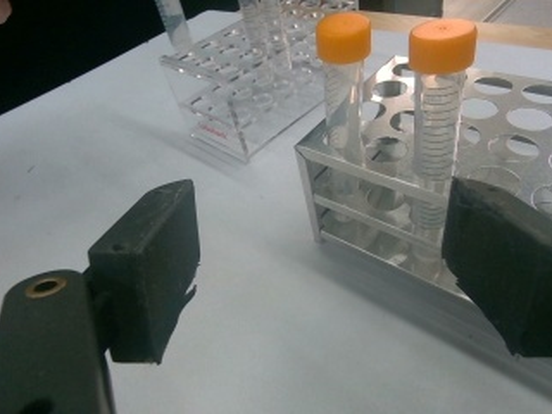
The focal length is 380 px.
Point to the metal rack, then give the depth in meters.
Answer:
[533,130], 0.155 meters

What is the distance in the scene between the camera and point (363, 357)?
177 millimetres

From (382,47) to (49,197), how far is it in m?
0.351

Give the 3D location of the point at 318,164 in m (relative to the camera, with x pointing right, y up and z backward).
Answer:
(0.022, 0.021, -0.188)

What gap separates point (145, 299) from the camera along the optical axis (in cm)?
7.3

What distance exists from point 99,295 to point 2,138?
430 mm

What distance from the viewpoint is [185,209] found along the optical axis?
0.093m

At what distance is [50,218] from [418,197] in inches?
10.88

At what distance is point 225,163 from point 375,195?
15.9 centimetres

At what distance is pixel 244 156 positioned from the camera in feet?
0.966

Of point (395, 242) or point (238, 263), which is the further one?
point (238, 263)

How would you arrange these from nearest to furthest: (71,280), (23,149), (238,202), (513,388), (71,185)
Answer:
(71,280)
(513,388)
(238,202)
(71,185)
(23,149)

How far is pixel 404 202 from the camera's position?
0.174 m

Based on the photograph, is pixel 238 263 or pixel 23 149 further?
pixel 23 149

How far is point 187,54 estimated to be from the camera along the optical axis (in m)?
0.301

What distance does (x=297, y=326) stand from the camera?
0.195 metres

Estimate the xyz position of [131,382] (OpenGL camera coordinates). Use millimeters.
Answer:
(-72, -88, -192)

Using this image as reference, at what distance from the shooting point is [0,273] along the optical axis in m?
0.266
